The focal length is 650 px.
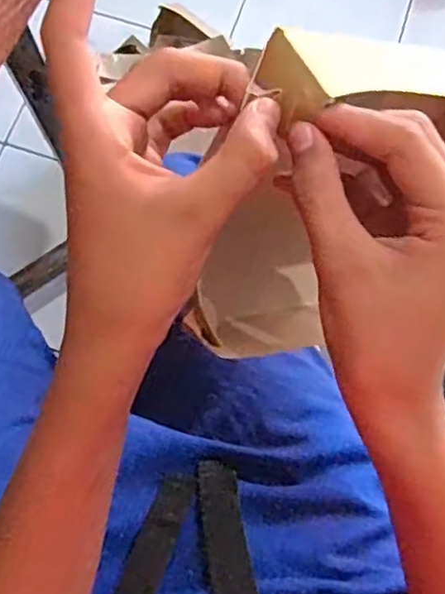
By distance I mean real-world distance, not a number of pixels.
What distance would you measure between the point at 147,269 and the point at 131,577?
0.221 metres

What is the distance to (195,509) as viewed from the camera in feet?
1.344

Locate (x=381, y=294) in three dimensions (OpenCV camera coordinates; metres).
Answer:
(0.062, -0.001, 0.250)

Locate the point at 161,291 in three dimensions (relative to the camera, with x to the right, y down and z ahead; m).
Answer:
(-0.024, -0.003, 0.260)

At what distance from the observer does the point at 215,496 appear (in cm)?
41.1

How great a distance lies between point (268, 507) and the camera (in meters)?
0.404

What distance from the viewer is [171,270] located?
0.844 feet

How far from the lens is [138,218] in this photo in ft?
0.807

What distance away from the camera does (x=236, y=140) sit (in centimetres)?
23.9

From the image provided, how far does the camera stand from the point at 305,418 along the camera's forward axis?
0.444 m

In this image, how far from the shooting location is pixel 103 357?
0.272 metres

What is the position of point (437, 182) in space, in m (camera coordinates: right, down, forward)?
(0.080, -0.043, 0.237)

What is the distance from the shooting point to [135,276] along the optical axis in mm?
257

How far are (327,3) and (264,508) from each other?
3.602 feet
